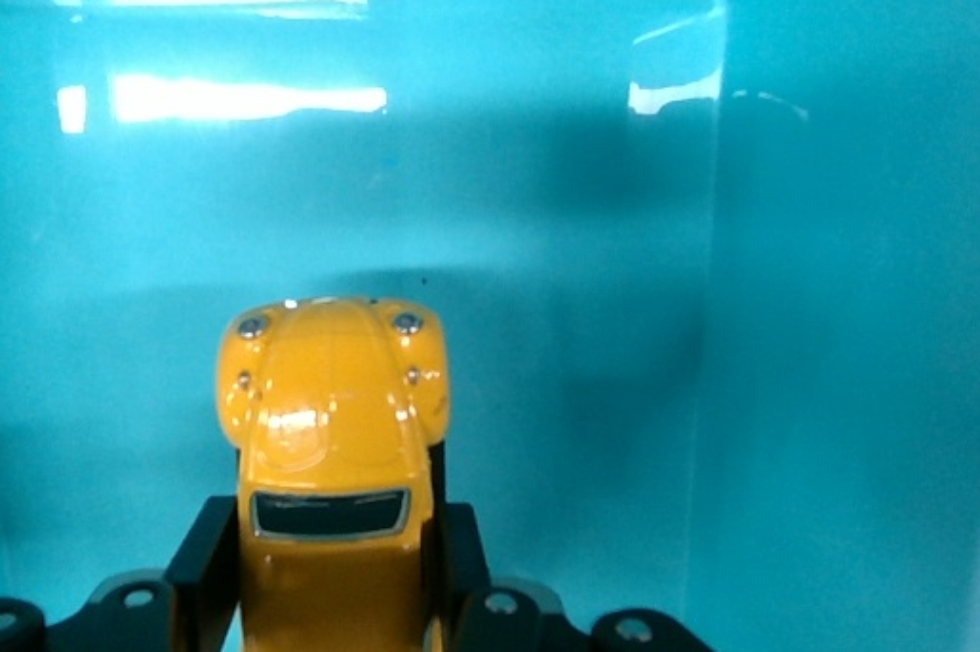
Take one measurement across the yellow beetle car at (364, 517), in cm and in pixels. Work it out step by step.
Physical span: about 3.5 cm
Endpoints: (240, 517), (431, 517)
Span in pixels = 431 - 240 = 191 px
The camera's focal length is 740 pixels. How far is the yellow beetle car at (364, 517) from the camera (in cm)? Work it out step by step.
Distance = focal length * physical span / span in pixels = 740 * 3.5 / 191 = 13.6 cm
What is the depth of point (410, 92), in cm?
20.6
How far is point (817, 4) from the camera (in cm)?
16.3
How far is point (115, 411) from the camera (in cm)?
22.7
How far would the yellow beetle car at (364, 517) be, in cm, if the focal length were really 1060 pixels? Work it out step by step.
Distance = focal length * physical span / span in pixels = 1060 * 3.5 / 191 = 19.4 cm
